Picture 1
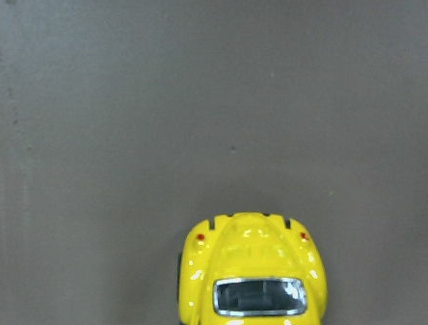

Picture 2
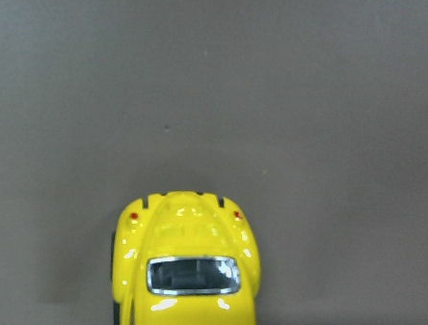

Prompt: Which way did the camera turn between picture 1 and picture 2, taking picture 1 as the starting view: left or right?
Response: Right.

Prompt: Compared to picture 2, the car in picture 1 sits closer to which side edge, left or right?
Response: Right.

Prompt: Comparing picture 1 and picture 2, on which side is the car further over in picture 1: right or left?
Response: Right.

